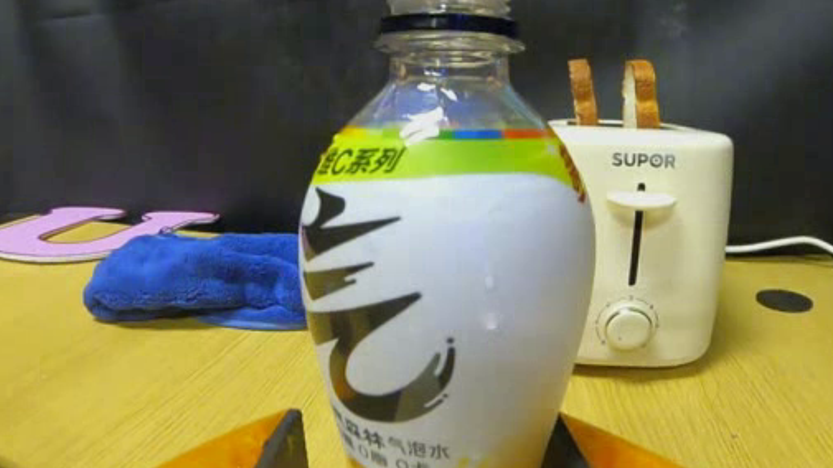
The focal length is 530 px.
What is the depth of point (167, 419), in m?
0.267
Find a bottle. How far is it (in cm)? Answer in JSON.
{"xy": [446, 231], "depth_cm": 9.3}
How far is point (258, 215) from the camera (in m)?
0.784
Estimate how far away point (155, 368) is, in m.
0.330
